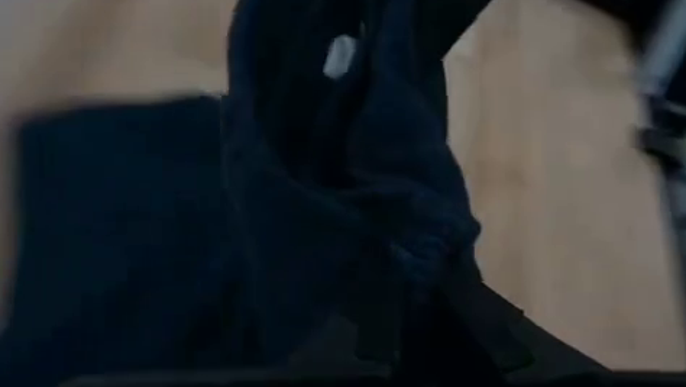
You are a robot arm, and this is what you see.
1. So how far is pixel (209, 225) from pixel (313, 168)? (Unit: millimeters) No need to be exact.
156 mm
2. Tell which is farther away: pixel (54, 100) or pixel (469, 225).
pixel (54, 100)
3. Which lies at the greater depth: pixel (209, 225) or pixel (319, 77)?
pixel (209, 225)
